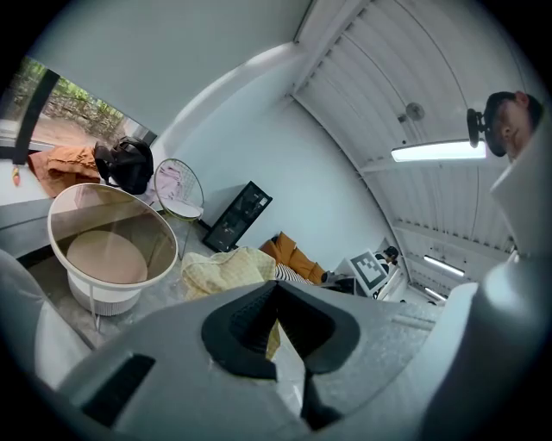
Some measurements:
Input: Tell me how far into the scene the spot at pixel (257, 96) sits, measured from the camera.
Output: 1.18 metres
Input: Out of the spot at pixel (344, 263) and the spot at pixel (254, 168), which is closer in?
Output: The spot at pixel (344, 263)
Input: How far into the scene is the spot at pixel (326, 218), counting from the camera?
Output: 2.45 metres
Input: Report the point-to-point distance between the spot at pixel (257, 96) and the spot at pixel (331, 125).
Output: 1.62 metres
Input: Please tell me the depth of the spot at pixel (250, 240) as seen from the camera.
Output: 2.16 metres
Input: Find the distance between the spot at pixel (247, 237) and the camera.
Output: 2.14 metres
